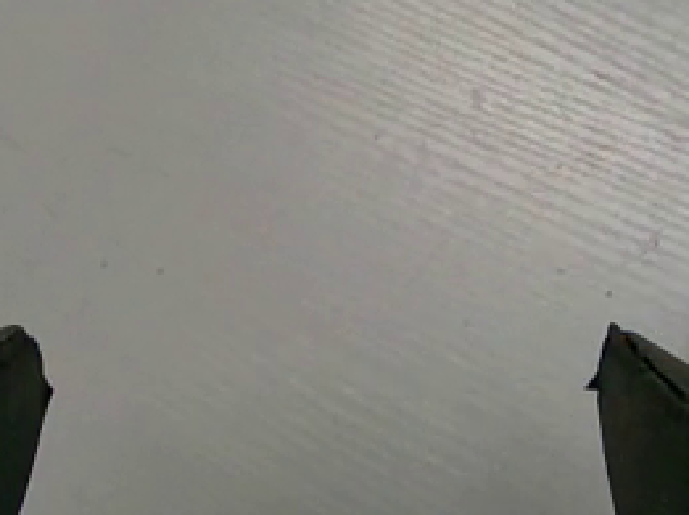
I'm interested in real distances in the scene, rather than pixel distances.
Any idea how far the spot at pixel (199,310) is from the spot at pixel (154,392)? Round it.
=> approx. 3 cm
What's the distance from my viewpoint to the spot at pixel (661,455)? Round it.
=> approx. 12 cm
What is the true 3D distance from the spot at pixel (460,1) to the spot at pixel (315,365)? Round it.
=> approx. 11 cm
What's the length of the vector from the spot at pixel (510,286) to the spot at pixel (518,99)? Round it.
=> approx. 5 cm
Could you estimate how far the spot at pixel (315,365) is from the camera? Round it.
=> approx. 28 cm
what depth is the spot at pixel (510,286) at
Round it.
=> approx. 27 cm
